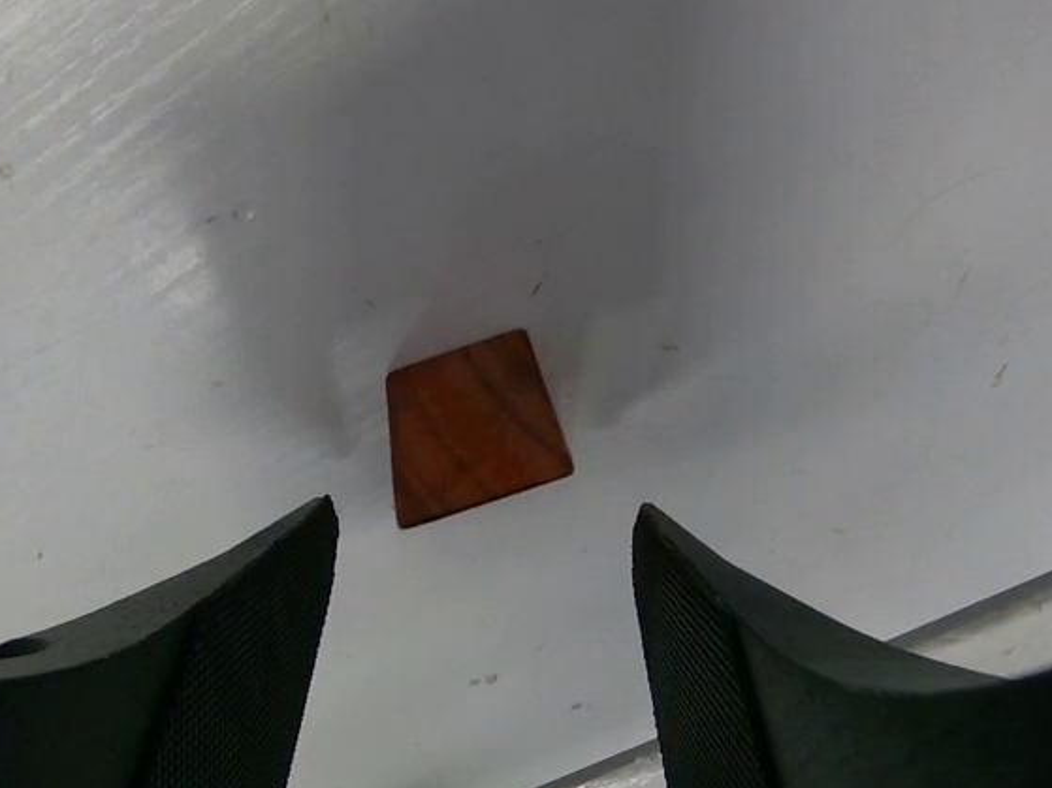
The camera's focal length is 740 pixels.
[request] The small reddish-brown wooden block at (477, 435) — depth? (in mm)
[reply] approx. 138 mm
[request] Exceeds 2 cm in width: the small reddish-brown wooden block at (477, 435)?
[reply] yes
